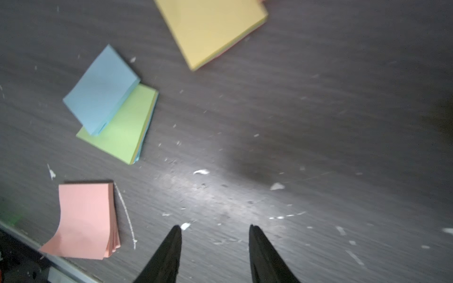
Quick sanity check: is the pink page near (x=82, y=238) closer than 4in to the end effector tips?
No.
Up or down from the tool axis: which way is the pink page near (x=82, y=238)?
Down.
